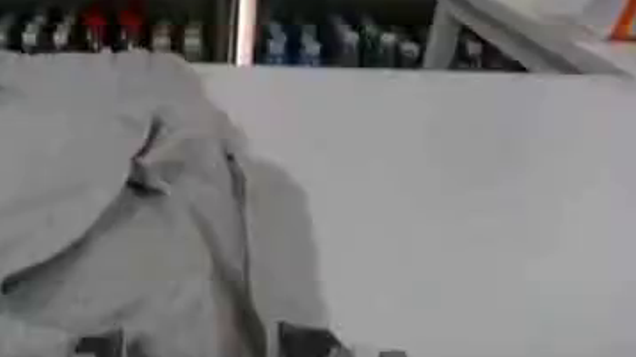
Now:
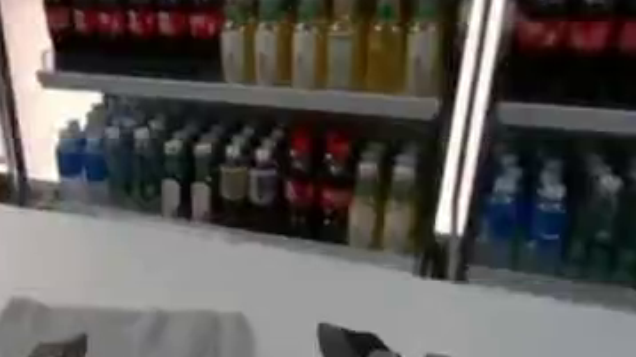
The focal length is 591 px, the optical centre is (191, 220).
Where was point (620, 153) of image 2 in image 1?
[354, 15]
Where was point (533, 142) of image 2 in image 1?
[292, 10]
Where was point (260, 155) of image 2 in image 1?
[57, 40]
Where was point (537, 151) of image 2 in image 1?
[295, 18]
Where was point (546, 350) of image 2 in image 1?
[353, 93]
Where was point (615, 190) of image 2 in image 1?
[355, 44]
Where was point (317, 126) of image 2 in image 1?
[106, 9]
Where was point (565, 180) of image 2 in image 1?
[319, 39]
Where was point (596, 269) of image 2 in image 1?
hidden
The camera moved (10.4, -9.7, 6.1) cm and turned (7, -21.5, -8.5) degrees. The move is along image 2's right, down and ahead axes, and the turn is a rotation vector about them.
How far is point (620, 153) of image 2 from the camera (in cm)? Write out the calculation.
Match in image 1: (354, 15)
Lens distortion: too large to triangulate
Depth by eye ≈ 112.4 cm
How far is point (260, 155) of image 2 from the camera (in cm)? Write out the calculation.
Match in image 1: (57, 40)
Lens distortion: small
With the camera's turn undone = (57, 40) rotated by (-7, 21.5, 8.5) degrees = (304, 117)
Parallax in x = 304 − 260 = 44 px
Pixels from centre = 304 − 191 = 113 px
Depth = (focal length × move right − pixels from centre × move ahead) ÷ parallax = (591 × 10.4 − 113 × 6.1) ÷ 44 = (6146.4 − 689.3) ÷ 44 = 5457.1 ÷ 44 = 124.0 cm
